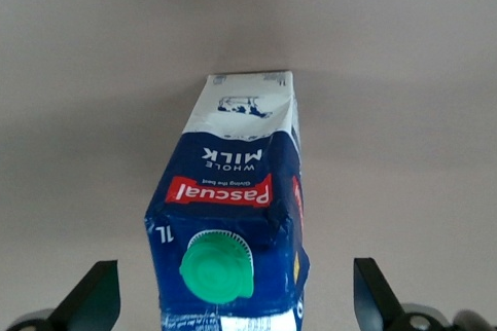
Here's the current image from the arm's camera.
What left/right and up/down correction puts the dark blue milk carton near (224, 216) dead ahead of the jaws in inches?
left 0.3 in, up 0.5 in
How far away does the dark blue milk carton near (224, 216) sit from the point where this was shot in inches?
7.2 in
